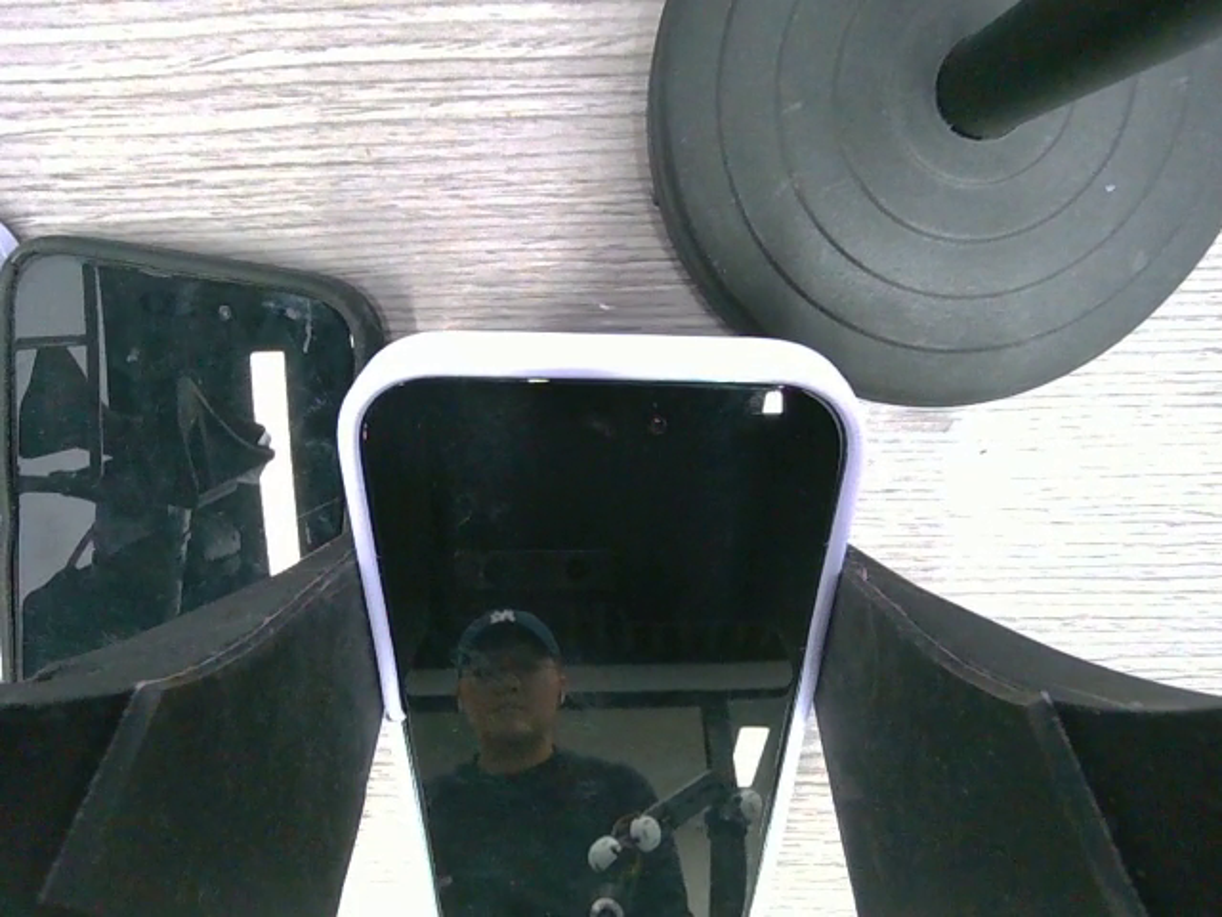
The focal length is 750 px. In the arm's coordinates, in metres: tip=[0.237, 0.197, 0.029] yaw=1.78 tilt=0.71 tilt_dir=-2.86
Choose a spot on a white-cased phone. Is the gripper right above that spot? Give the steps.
White-cased phone: pixel (602, 480)
Spot straight below the gripper: (600, 547)
Offset right in the image: about 0.003 m
Offset up in the image: about 0.021 m
Image right, in the arm's axes = (cos(yaw), sin(yaw)) = (cos(1.78), sin(1.78)) = (-0.208, 0.978)
Image up, in the arm's axes = (-sin(yaw), cos(yaw)) = (-0.978, -0.208)
Move = offset right * image right + offset up * image up = 0.003 * (-0.208, 0.978) + 0.021 * (-0.978, -0.208) = (-0.021, -0.001) m
Target = tip + move = (0.237, 0.197) + (-0.021, -0.001) = (0.216, 0.196) m
Length of the move = sqrt((-0.021)^2 + (-0.001)^2) = 0.021 m
Lined up (within 0.02 m)? 0.021 >= 0.02, so no
